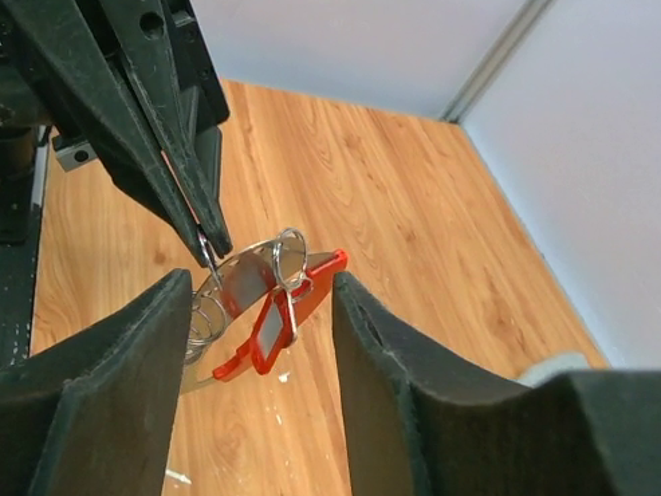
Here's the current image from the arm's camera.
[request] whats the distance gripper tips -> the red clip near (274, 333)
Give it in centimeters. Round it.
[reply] 5 centimeters
